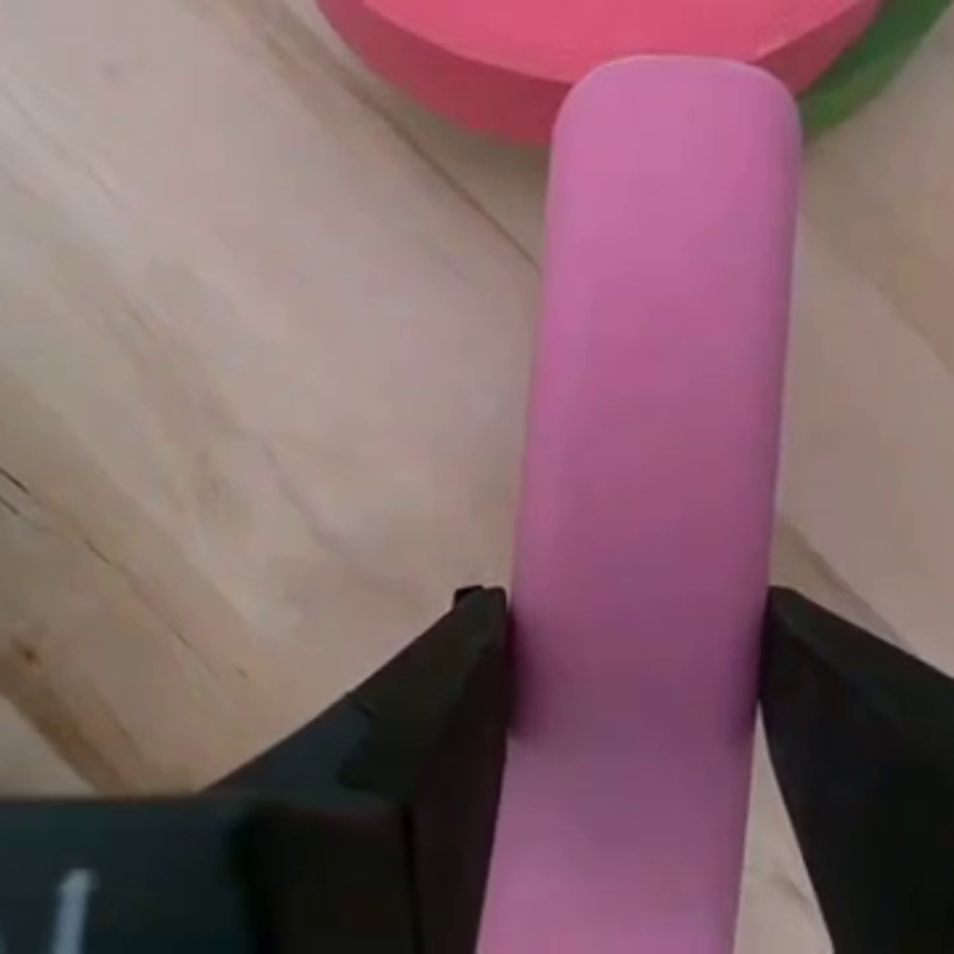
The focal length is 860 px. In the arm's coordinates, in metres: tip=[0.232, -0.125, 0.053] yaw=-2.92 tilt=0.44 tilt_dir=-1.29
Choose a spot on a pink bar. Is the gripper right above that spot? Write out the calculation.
Pink bar: at (650, 454)
Going straight down, the gripper lands at: (640, 635)
Gap right in the image ~ 0.001 m
Gap up in the image ~ 0.021 m
Image right, in the arm's axes = (cos(yaw), sin(yaw)) = (cos(-2.92), sin(-2.92)) = (-0.976, -0.220)
Image up, in the arm's axes = (-sin(yaw), cos(yaw)) = (0.220, -0.976)
Move = gap right * image right + gap up * image up = 0.001 * (-0.976, -0.220) + 0.021 * (0.220, -0.976) = (0.004, -0.021) m
Target = tip + move = (0.232, -0.125) + (0.004, -0.021) = (0.236, -0.146) m
Length of the move = sqrt(0.004**2 + (-0.021)**2) = 0.021 m
Lined up (within 0.02 m)? 0.021 >= 0.02, so no
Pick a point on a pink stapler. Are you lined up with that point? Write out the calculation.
Pink stapler: at (650, 398)
Going straight down, the gripper lands at: (640, 635)
Gap right in the image ~ 0.001 m
Gap up in the image ~ 0.027 m
Image right, in the arm's axes = (cos(yaw), sin(yaw)) = (cos(-2.92), sin(-2.92)) = (-0.976, -0.220)
Image up, in the arm's axes = (-sin(yaw), cos(yaw)) = (0.220, -0.976)
Move = gap right * image right + gap up * image up = 0.001 * (-0.976, -0.220) + 0.027 * (0.220, -0.976) = (0.005, -0.027) m
Target = tip + move = (0.232, -0.125) + (0.005, -0.027) = (0.237, -0.152) m
Length of the move = sqrt(0.005**2 + (-0.027)**2) = 0.027 m
Lined up (within 0.02 m)? 0.027 >= 0.02, so no
